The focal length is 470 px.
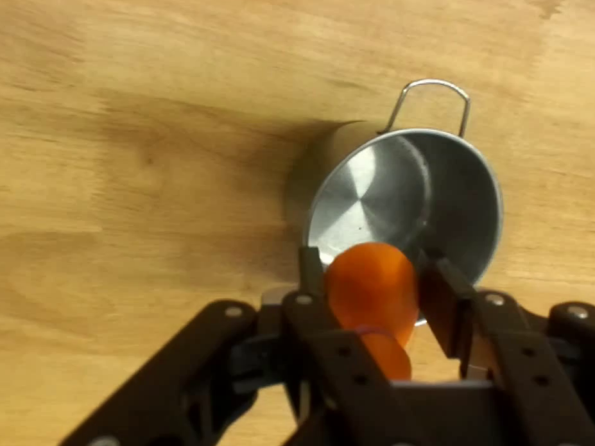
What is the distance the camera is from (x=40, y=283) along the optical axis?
252mm

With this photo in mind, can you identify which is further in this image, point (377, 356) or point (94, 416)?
point (377, 356)

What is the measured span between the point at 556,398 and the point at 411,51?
0.686 feet

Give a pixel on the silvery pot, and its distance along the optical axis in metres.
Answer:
(459, 181), 0.236 metres

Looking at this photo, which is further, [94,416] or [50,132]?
[50,132]

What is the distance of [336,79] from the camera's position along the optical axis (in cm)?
25.0

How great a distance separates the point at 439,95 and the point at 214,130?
12.5cm

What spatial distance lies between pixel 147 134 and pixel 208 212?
0.170 feet

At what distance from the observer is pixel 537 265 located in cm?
31.0

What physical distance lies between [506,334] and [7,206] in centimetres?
23.8

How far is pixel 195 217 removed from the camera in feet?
0.846

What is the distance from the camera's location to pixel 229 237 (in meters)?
0.265

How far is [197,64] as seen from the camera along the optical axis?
0.235m

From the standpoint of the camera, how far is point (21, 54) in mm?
219

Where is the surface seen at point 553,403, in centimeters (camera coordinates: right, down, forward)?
(4.4, 3.1, 8.1)

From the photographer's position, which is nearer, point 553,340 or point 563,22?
point 553,340

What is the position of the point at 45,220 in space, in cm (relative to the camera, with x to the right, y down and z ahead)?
(-13.2, -0.1, 24.3)

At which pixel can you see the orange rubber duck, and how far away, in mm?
(373, 290), 156 mm

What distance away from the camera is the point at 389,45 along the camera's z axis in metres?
0.250
